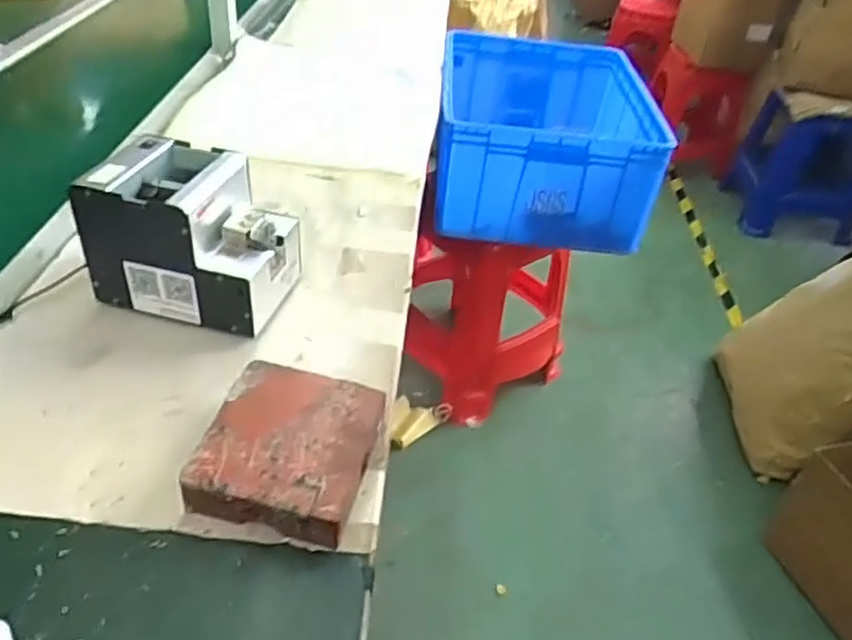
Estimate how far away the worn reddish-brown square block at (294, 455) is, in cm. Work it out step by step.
Opposite edges: (206, 430), (365, 471)
True size ~ 13.9 cm
Size in the image = sqrt((365 - 206)**2 + (471 - 430)**2) = 164 px
Focal length ~ 690 px
Depth = focal length * true size / size in the image = 690 * 13.9 / 164 = 58.5 cm
